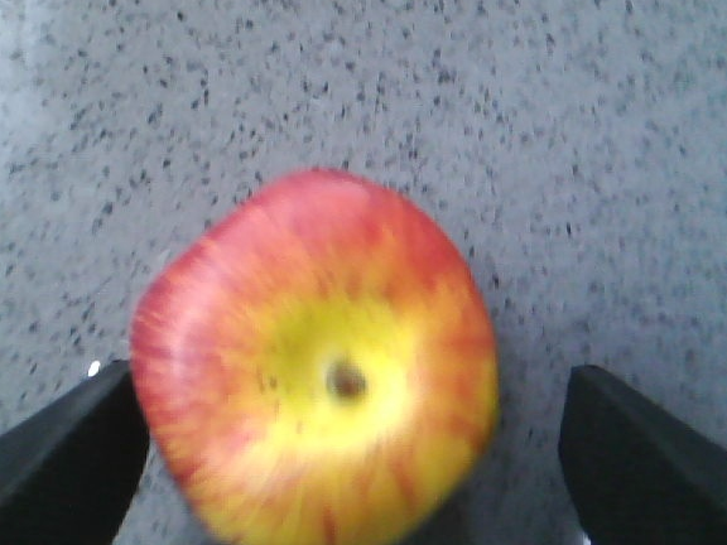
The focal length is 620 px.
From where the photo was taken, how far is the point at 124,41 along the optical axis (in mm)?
170

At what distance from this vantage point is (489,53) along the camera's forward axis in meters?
0.188

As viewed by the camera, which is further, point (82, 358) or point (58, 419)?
point (82, 358)

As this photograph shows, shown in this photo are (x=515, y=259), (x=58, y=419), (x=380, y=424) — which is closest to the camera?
(x=58, y=419)

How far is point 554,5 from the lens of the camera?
193 mm

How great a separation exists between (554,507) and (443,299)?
10.1cm

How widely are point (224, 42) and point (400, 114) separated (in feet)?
0.177

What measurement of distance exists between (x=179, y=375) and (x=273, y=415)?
0.018 meters

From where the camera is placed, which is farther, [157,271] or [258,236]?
[157,271]

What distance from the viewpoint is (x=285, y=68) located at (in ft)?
0.581

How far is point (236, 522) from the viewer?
4.37 inches

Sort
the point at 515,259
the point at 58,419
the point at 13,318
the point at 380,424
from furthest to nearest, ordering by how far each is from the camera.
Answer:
1. the point at 515,259
2. the point at 13,318
3. the point at 380,424
4. the point at 58,419

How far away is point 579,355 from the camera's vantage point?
0.192m

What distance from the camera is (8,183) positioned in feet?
0.536

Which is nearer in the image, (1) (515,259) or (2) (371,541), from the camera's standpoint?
(2) (371,541)

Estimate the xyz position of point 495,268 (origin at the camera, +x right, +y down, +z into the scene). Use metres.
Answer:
(0.039, -0.001, 0.187)

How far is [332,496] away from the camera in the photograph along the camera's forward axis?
0.365 ft

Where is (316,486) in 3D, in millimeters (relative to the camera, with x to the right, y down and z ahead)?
(-8, 37, 111)

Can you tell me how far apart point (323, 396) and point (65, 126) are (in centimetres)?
10.8

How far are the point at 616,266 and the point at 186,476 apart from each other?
0.142 metres

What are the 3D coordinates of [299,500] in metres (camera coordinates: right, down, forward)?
(-0.011, 0.040, 0.110)

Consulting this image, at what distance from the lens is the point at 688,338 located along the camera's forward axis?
0.198m

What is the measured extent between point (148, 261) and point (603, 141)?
14.1 cm
